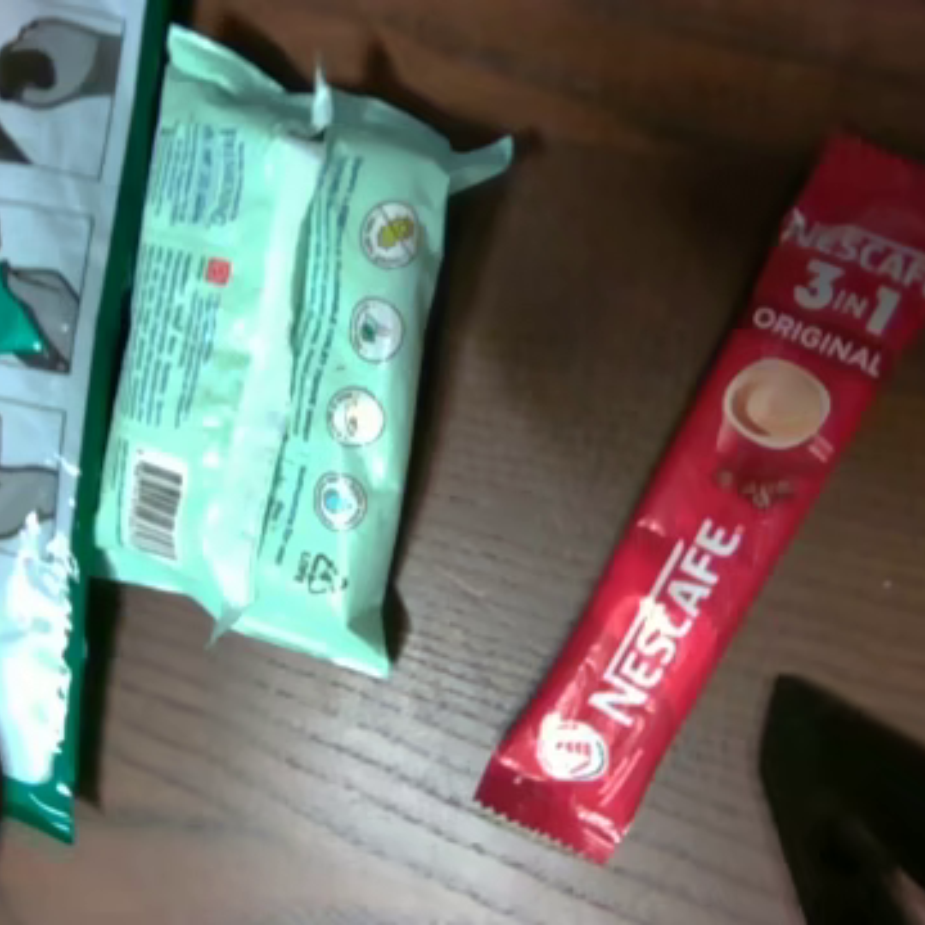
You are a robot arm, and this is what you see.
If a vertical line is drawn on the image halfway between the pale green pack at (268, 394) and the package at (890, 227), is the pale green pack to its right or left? left
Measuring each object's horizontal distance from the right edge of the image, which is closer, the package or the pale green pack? the package
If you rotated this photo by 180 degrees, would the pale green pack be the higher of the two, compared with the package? yes
